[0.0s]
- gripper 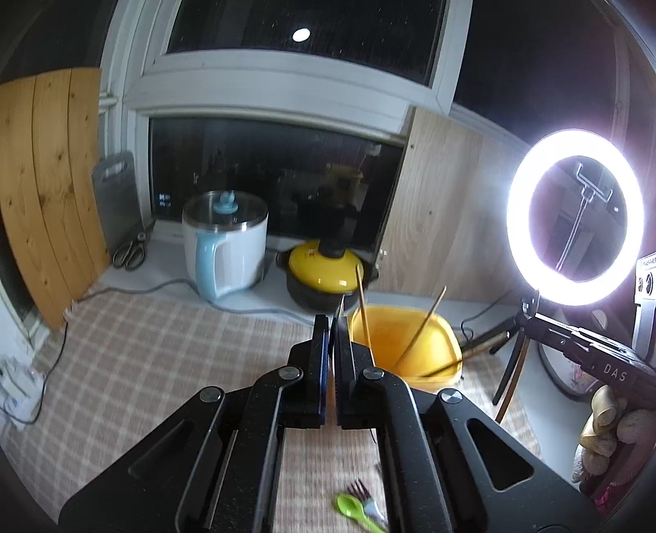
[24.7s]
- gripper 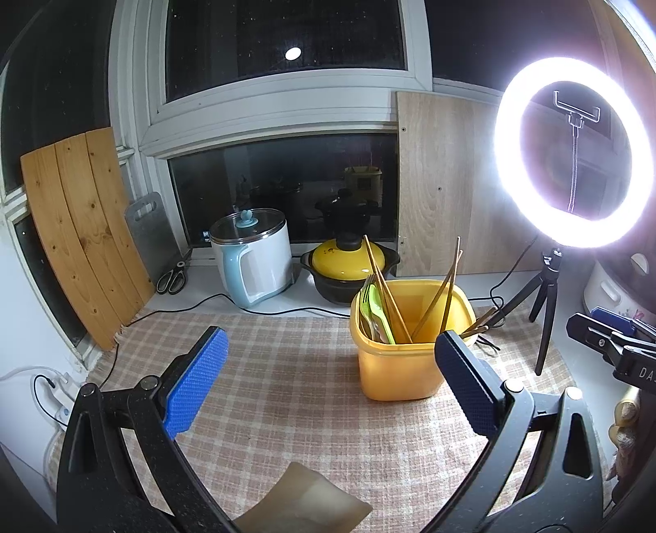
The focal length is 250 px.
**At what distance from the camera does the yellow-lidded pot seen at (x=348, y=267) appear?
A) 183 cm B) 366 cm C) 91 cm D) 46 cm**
D

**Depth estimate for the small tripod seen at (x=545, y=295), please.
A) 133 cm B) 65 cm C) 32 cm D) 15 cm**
C

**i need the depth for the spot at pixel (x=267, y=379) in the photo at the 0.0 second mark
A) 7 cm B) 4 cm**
A

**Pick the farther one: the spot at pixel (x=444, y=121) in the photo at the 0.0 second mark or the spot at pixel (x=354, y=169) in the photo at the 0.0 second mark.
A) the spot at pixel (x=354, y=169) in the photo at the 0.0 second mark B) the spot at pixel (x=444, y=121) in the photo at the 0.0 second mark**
A

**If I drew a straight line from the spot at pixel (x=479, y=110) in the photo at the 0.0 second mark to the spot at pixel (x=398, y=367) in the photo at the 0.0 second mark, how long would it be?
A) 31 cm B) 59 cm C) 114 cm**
B

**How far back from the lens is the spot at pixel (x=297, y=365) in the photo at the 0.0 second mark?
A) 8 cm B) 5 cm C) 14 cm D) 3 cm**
A

